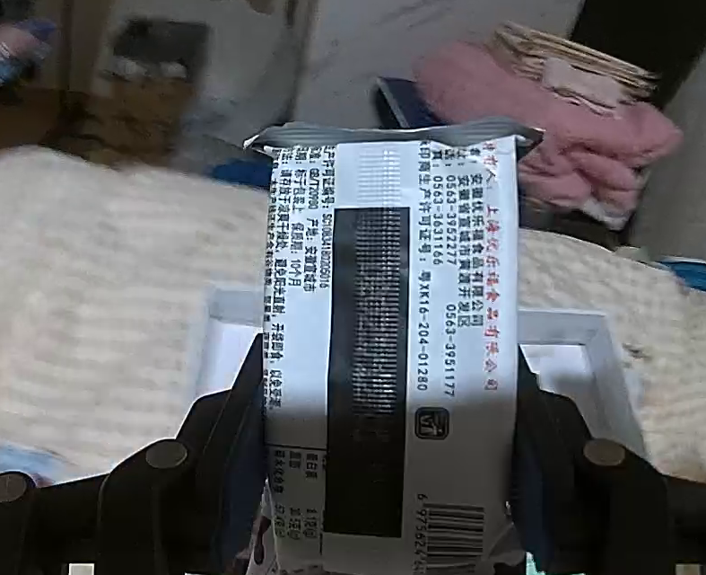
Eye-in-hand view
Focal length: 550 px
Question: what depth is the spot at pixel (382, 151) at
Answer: 9.4 cm

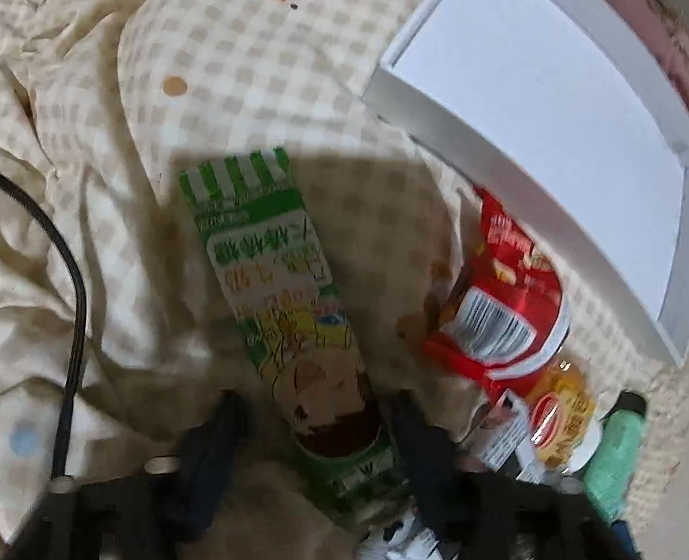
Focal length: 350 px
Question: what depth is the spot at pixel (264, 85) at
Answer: 11.3 cm

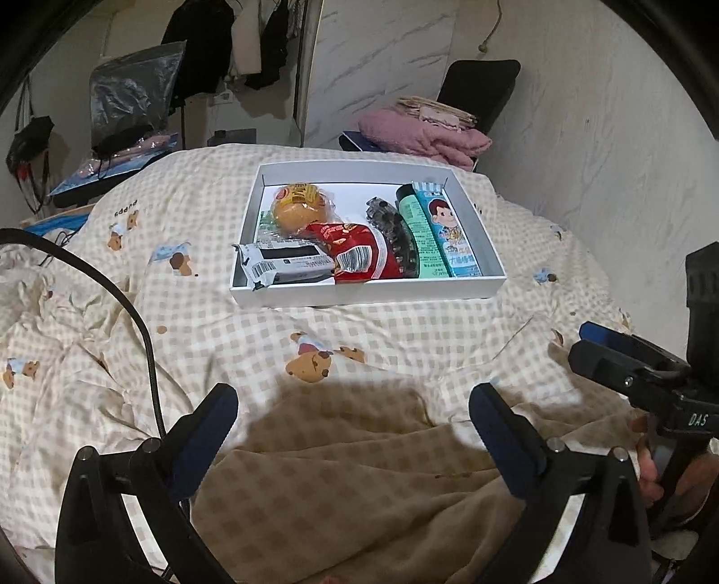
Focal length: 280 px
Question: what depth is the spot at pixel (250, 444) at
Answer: 15.3 cm

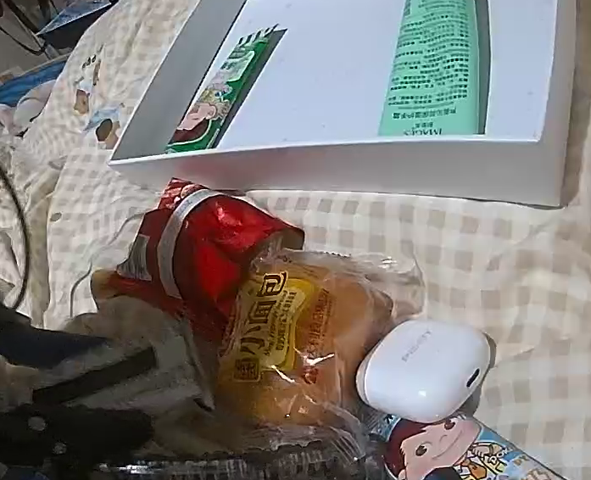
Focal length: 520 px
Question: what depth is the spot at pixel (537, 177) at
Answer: 17.2 cm

